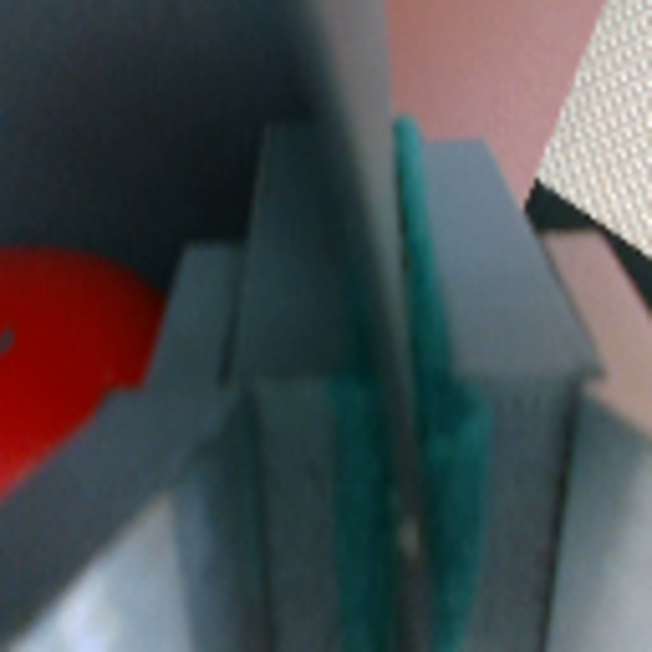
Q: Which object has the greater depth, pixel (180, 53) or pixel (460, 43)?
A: Pixel (460, 43)
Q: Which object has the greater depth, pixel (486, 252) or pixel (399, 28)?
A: Pixel (399, 28)
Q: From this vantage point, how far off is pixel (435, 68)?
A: 154 millimetres
